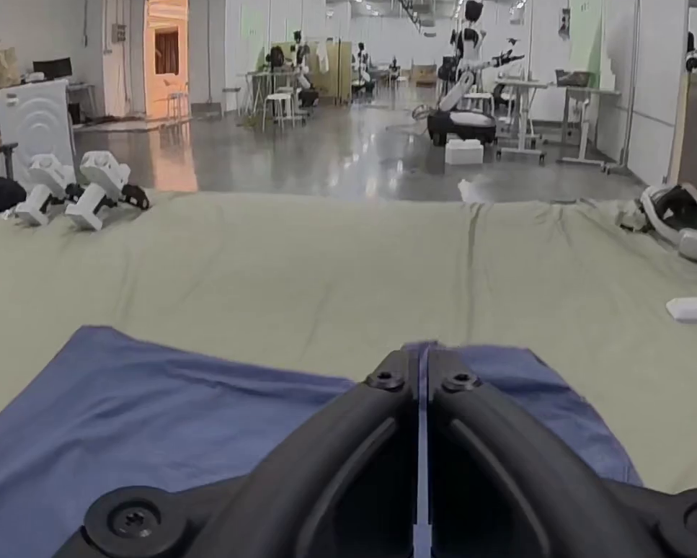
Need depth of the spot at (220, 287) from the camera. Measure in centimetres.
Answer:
65.8 centimeters
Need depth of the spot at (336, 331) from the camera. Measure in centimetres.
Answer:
55.1 centimeters
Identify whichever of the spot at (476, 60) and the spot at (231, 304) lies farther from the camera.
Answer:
the spot at (476, 60)
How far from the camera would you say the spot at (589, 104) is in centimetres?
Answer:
327.5 centimeters
